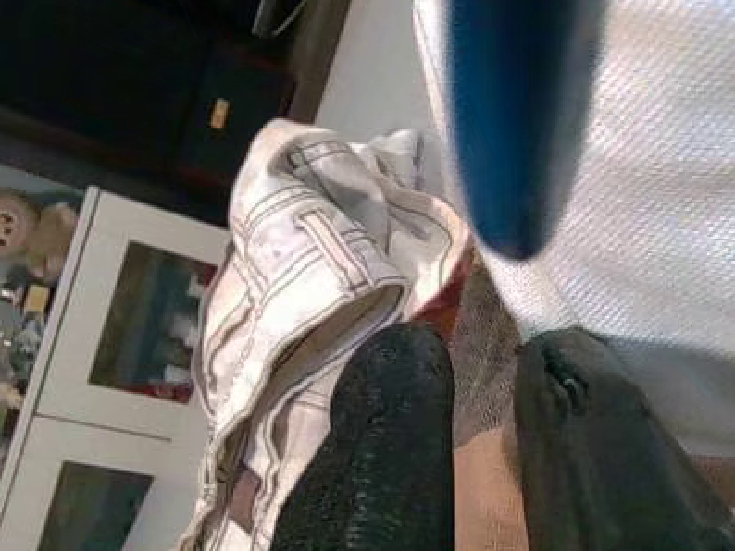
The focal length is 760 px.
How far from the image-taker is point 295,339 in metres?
0.378

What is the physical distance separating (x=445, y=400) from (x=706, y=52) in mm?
45

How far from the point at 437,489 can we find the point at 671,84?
0.048m

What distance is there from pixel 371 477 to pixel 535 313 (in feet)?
0.145

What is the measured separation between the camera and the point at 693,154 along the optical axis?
8.0 centimetres

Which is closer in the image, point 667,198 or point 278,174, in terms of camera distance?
point 667,198

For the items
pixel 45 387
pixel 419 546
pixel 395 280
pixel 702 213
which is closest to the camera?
pixel 419 546

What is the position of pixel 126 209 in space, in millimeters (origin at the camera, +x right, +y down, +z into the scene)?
(-417, -113, 1335)

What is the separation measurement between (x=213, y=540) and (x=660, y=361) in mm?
438

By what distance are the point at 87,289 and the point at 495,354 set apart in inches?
51.11

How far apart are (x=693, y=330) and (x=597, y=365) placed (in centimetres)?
1.9

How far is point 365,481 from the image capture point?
6.7 centimetres

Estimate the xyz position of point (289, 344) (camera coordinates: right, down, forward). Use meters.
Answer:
(-0.039, 0.035, 0.378)

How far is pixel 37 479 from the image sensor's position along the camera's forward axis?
4.213 feet

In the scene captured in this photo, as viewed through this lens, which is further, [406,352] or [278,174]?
[278,174]

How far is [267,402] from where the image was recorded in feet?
1.350

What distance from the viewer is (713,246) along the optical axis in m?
0.086

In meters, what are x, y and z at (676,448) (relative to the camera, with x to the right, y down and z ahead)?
(0.031, 0.017, 0.072)

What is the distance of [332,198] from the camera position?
0.436 m

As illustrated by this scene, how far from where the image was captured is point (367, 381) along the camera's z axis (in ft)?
0.283

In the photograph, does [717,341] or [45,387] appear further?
[45,387]

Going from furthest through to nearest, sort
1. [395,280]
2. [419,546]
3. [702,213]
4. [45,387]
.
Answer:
1. [45,387]
2. [395,280]
3. [702,213]
4. [419,546]

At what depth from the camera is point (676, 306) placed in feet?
0.306
